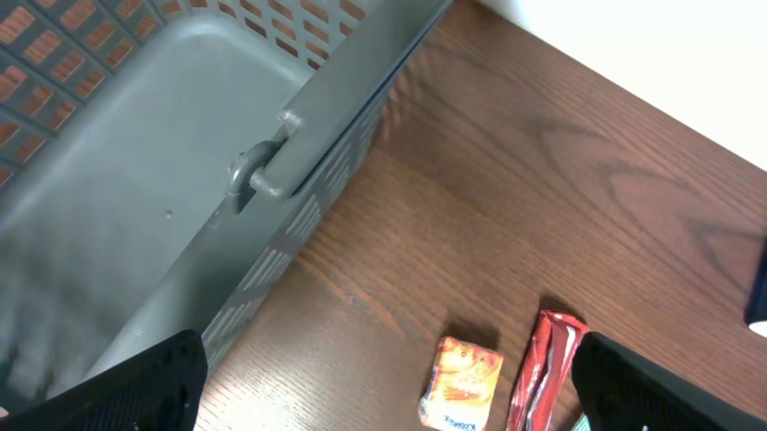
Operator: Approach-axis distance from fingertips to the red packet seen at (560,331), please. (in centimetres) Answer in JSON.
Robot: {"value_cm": 19.6}
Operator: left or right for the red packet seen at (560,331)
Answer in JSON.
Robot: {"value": "right"}
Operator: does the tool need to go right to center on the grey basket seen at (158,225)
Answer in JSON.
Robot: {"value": false}
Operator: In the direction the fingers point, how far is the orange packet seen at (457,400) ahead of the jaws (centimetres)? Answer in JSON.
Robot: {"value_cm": 15.1}
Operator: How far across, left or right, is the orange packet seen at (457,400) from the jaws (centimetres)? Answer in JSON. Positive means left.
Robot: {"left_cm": -5.9}
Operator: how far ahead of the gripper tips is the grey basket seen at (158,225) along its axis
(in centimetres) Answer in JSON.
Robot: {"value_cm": 21.2}
